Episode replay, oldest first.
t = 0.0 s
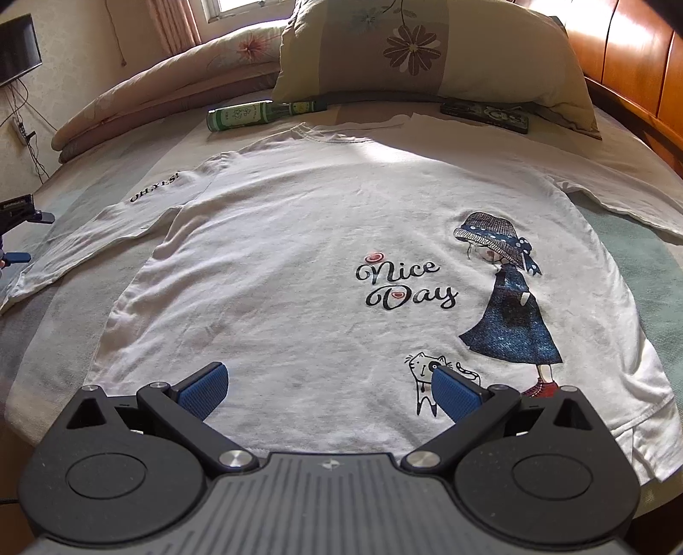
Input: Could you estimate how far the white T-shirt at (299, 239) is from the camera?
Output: 28.2 cm
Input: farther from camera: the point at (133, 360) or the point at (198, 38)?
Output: the point at (198, 38)
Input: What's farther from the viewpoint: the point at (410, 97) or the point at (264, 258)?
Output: the point at (410, 97)
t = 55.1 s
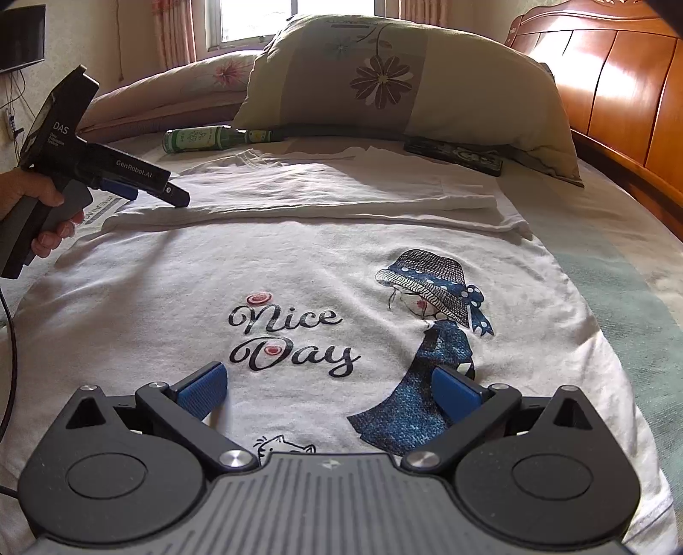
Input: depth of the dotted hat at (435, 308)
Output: 18.6 cm
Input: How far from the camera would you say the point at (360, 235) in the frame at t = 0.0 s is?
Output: 27.3 cm
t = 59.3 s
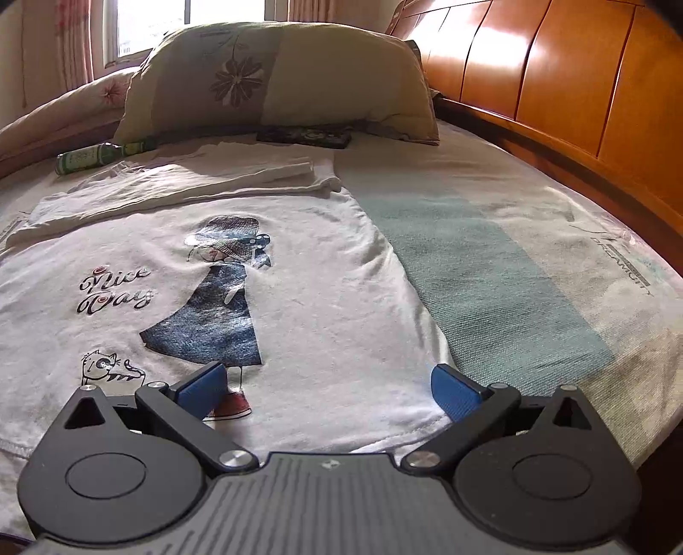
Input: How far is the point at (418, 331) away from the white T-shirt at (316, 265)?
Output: 8.6 cm
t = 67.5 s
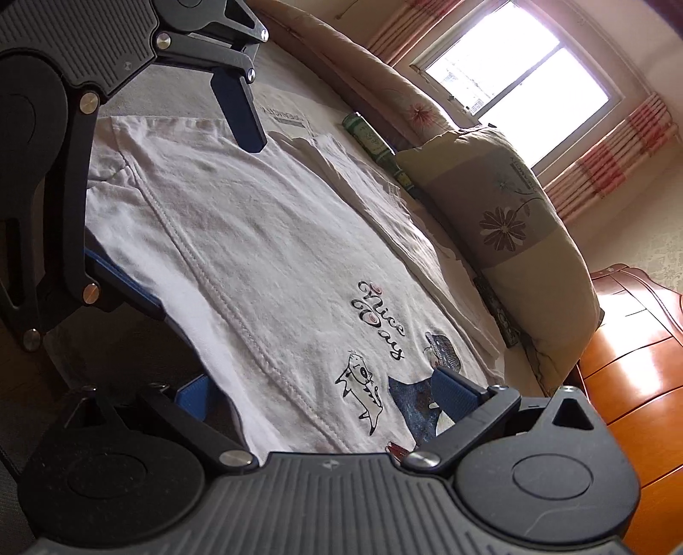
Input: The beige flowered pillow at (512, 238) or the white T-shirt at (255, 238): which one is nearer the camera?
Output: the white T-shirt
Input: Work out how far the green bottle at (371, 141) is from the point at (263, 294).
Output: 56.7 cm
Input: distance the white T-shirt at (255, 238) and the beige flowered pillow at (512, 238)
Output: 59.1 cm
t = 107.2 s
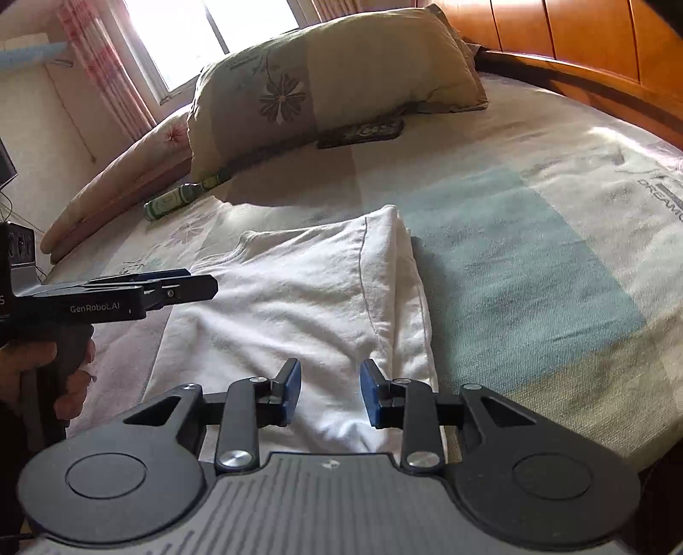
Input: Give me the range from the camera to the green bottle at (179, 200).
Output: 65.6 cm
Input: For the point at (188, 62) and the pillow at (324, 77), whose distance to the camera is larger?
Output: the point at (188, 62)
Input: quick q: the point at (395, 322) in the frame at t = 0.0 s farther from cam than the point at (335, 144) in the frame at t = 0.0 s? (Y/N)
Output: N
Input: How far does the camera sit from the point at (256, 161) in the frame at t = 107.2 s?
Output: 65.9 cm
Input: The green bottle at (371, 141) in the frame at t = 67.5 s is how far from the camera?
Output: 64.2 cm
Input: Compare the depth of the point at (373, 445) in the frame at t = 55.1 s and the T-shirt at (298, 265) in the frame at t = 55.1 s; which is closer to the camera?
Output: the point at (373, 445) in the frame at t = 55.1 s
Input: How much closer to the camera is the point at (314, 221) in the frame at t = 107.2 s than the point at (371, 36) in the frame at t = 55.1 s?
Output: 8.7 cm
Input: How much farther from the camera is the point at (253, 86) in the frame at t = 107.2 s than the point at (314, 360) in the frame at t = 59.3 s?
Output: 40.3 cm
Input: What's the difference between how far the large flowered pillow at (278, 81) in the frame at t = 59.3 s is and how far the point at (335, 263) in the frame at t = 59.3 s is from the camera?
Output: 26.9 cm
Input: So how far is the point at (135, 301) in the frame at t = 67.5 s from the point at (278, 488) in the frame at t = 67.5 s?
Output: 9.5 cm
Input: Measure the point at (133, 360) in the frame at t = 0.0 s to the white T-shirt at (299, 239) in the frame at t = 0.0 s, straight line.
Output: 18.0 cm
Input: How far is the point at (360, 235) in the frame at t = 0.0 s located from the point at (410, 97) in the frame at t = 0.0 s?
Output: 42.4 cm
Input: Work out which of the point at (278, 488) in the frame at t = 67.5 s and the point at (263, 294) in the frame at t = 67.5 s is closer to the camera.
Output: the point at (278, 488) in the frame at t = 67.5 s
